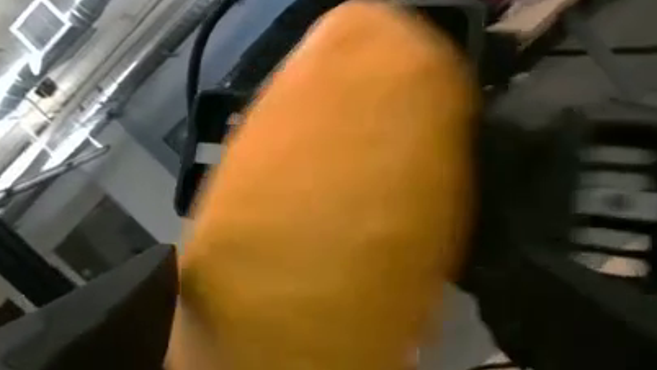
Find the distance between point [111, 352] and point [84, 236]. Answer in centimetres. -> 536 centimetres
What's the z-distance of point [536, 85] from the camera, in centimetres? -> 389 centimetres
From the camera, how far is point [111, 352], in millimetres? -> 74 millimetres
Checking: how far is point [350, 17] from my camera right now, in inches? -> 5 inches
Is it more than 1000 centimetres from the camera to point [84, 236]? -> No
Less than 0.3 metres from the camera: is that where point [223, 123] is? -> Yes
